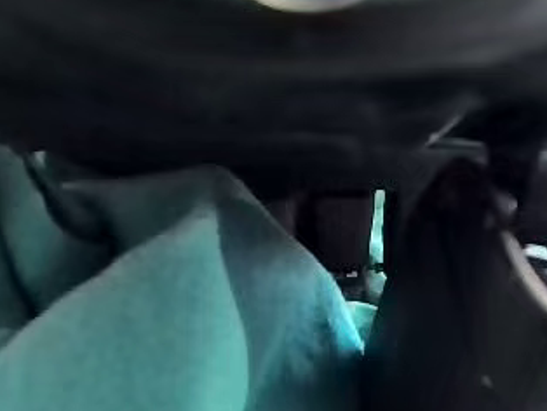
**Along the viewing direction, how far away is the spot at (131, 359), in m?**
0.063 m or so.

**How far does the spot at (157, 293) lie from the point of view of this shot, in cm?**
Estimated at 6.7 cm.

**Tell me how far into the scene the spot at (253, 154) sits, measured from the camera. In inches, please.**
2.8 in.

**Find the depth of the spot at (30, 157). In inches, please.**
It's 3.3 in away.

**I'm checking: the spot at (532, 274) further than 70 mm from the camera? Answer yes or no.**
No.

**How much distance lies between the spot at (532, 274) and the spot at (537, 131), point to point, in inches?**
Straight line: 0.7 in.

